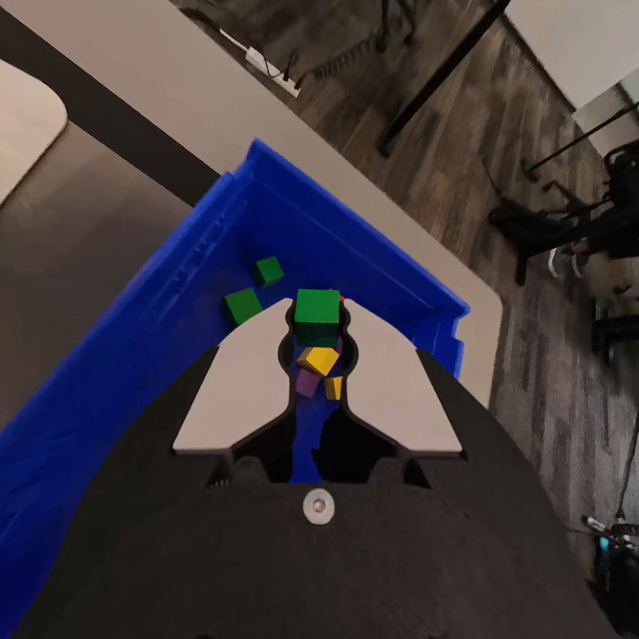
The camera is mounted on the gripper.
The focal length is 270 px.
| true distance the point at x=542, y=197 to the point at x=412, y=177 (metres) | 1.6 |
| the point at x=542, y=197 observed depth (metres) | 2.4 |
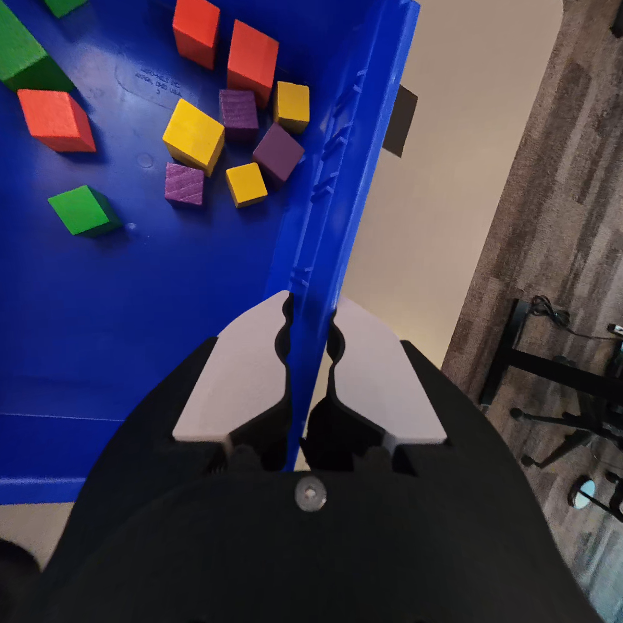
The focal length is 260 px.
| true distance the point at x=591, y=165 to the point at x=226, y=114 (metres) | 2.0 |
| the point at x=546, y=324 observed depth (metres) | 1.4 |
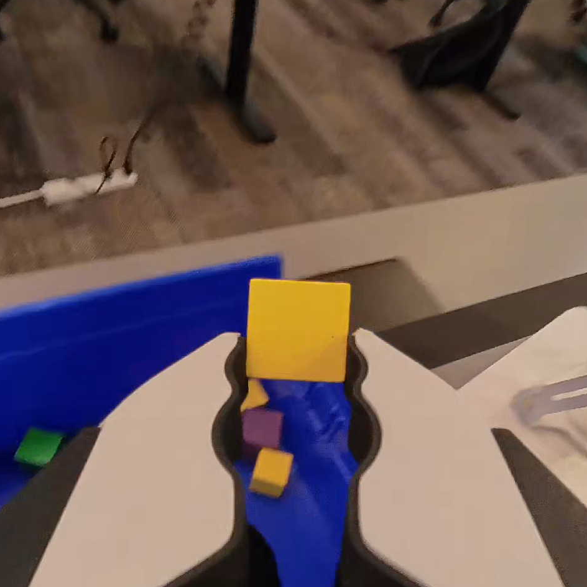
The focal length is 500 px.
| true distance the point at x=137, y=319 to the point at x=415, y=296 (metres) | 0.3 |
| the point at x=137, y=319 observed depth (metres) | 0.3 |
